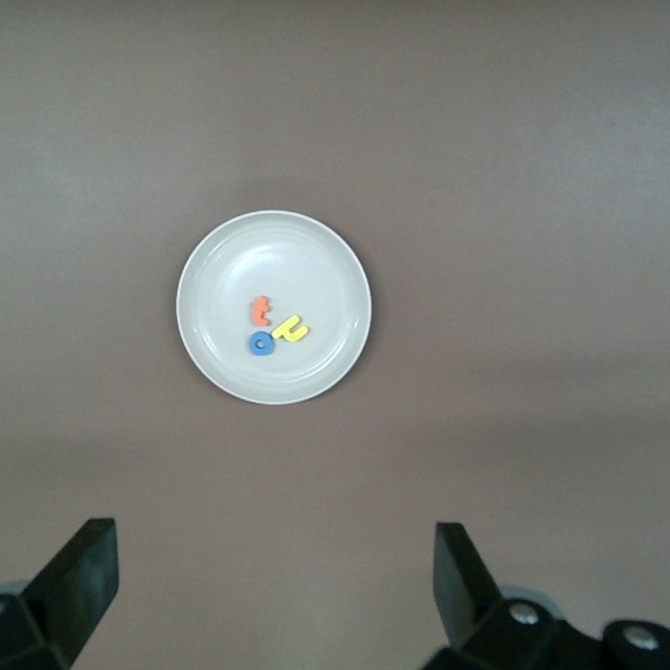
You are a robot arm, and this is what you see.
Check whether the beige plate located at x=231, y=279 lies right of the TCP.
Nope
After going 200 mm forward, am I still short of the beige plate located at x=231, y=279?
Yep
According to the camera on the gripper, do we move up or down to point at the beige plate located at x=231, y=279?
up
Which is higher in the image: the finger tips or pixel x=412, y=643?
The finger tips
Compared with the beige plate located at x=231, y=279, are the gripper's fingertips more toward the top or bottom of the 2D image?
Bottom
